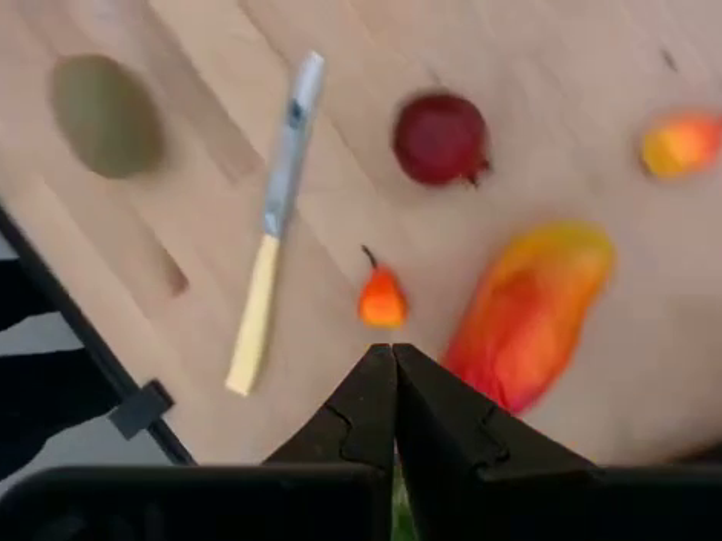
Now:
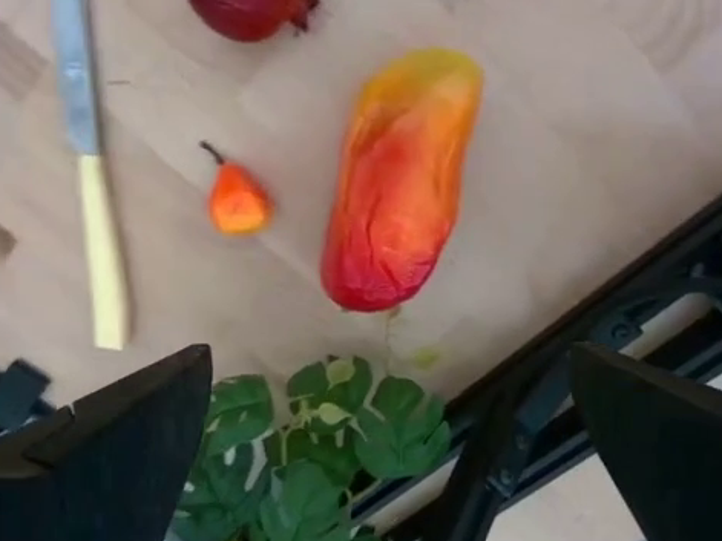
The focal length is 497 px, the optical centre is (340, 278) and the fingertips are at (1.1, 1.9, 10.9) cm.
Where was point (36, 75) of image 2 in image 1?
[251, 169]
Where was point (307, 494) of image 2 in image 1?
out of view
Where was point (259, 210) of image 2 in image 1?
[398, 312]
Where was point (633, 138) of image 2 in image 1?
out of view
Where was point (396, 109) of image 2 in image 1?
[538, 267]
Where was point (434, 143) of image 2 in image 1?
[564, 301]
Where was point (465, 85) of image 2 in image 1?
[599, 261]
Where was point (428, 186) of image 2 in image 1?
[551, 334]
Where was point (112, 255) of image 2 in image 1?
[264, 317]
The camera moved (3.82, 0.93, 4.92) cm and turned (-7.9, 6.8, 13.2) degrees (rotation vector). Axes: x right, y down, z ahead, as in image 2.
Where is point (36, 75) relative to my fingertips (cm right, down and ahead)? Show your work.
In image 1: (251, 169)
Lens distortion: small
With the camera's turn undone = (251, 169) rotated by (7.9, -6.8, -13.2) degrees = (151, 123)
Parallax in x = 151 - 36 = 115 px
Pixels from centre = 151 - 340 = -189 px
Depth = (focal length × move right - pixels from centre × move ahead) / parallax = (497 × 3.82 - (-189) × 4.92) / 115 = (1898.54 - (-929.88)) / 115 = 2828.42 / 115 = 24.6 cm
Right of the camera ≈ -15.3 cm
Down from the camera ≈ -10.2 cm
From the fingertips = (right, down, depth) - fingertips = (-15.3, -10.2, 24.6) - (1.1, 1.9, 10.9) = (-16.4, -12.1, 13.7) cm
Between the fingers? no
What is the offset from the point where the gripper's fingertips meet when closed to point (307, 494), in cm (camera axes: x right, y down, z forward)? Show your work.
In image 1: out of view, so can't triangulate
Depth ≈ 22.2 cm
Right of the camera = (x - centre x) × depth / focal length = (307 - 340) × 22.2 / 497 = -1.5 cm
Down from the camera = (y - centre y) × depth / focal length = (494 - 278) × 22.2 / 497 = 9.6 cm
From the fingertips = (right, down, depth) - fingertips = (-1.5, 9.6, 22.2) - (1.1, 1.9, 10.9) = (-2.6, 7.7, 11.3) cm
Between the fingers? no
